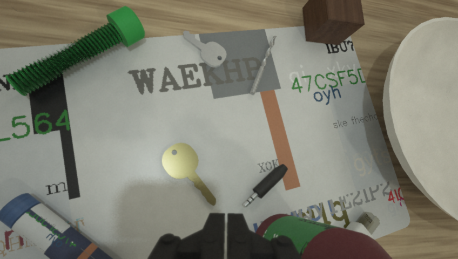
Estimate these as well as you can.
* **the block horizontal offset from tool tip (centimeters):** 8.7 to the right
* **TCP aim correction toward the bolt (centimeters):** 9.7 to the left and 8.5 up
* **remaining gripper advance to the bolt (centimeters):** 7.9
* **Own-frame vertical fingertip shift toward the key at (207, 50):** up
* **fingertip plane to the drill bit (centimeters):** 12.3
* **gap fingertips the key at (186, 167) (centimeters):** 8.1
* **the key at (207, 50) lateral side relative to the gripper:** left
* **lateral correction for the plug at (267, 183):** right
